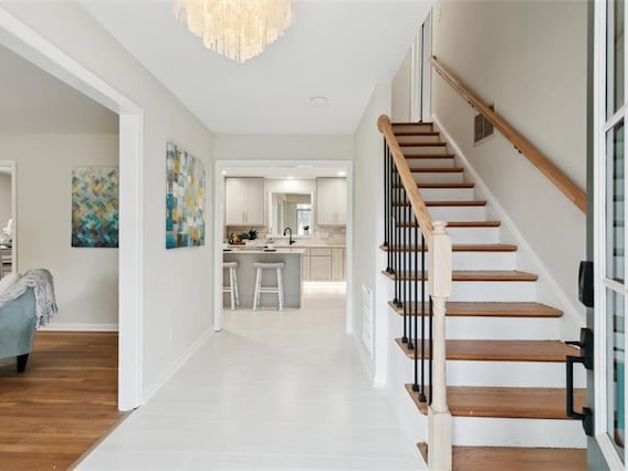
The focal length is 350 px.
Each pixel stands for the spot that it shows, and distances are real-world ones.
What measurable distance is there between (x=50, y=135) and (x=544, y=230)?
5.24 metres

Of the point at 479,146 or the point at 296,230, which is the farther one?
the point at 296,230

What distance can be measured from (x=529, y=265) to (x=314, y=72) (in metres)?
2.01

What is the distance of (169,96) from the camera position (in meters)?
2.92

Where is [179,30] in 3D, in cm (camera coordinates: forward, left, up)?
(203, 78, 119)

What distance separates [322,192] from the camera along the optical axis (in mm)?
8099

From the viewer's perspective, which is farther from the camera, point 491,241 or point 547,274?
point 491,241

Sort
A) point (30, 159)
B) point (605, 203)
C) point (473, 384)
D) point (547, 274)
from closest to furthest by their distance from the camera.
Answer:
point (605, 203), point (473, 384), point (547, 274), point (30, 159)

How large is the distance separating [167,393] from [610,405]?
2613mm

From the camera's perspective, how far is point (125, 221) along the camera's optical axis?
235 centimetres

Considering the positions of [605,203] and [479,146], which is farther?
[479,146]

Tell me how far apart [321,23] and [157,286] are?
213 centimetres

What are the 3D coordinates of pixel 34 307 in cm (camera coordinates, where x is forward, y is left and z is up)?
(293, 236, -61)

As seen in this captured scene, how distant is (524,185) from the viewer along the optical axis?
7.98 feet

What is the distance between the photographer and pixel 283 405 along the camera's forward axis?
7.85ft

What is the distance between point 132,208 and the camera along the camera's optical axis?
2349mm

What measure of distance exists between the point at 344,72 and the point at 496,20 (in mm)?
1394

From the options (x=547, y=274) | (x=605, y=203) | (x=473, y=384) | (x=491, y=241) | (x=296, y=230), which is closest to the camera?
(x=605, y=203)

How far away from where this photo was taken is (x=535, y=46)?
2.32 metres

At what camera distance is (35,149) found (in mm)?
4289

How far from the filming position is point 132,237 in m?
2.35

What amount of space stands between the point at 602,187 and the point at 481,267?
1884 mm

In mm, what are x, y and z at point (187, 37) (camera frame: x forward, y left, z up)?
(2091, 757, 1185)
